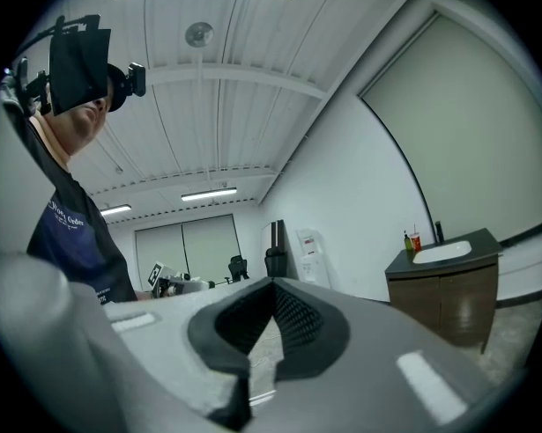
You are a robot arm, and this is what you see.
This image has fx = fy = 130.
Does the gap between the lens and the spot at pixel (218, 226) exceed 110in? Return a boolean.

true

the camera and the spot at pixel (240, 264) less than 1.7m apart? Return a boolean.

false

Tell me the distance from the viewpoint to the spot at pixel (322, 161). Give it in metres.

1.764m

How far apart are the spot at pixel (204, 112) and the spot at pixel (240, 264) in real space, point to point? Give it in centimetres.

306.4cm

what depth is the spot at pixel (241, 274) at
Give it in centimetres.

310.0cm

